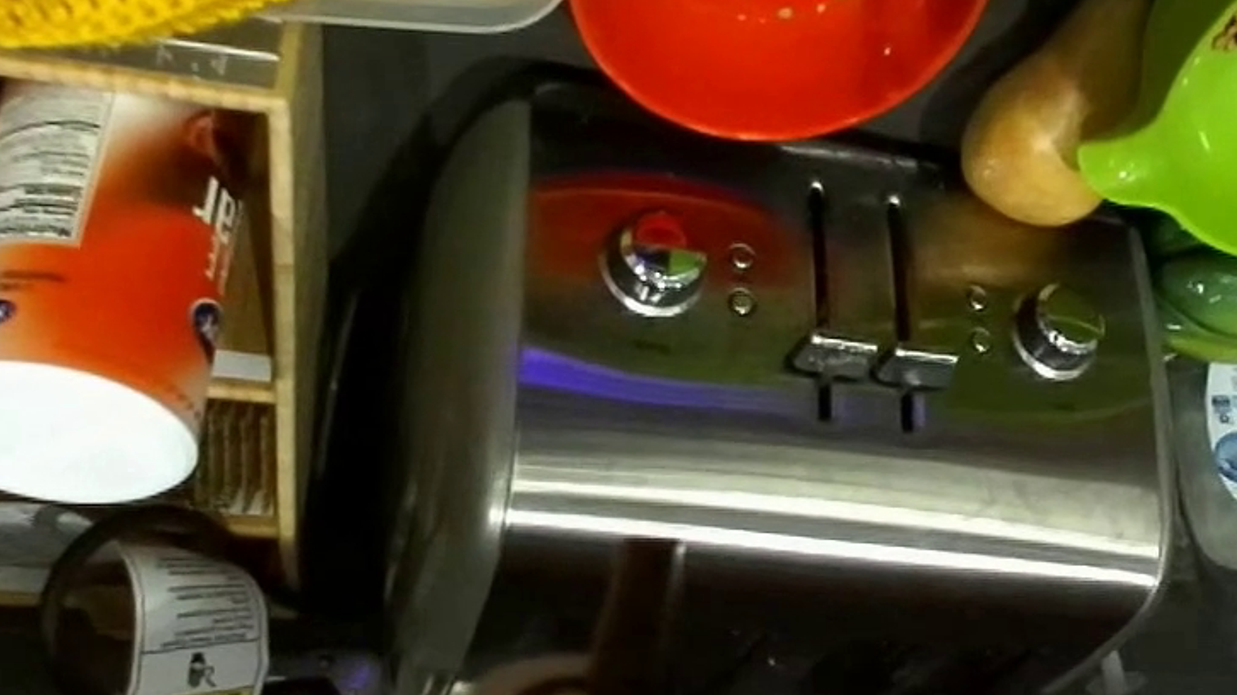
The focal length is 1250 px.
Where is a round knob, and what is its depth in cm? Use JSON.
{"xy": [648, 264], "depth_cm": 43.7}
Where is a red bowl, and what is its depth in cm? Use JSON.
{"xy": [762, 60], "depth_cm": 46.0}
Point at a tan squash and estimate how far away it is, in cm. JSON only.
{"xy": [1065, 94], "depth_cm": 46.1}
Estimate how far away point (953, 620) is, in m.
0.481
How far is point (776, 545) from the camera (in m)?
0.442
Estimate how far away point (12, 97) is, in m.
0.382
